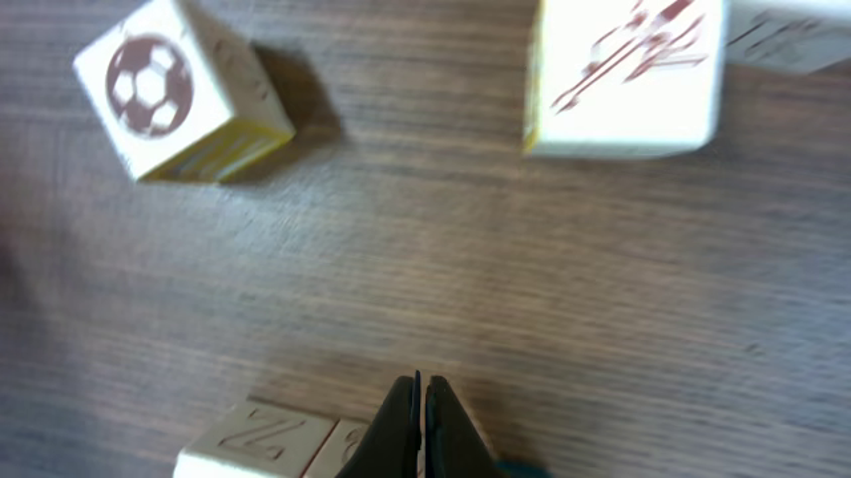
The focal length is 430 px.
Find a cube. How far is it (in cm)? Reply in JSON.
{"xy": [173, 77], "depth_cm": 9.0}
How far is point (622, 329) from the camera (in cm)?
11.0
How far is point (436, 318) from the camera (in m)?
0.118
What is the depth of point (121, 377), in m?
0.136
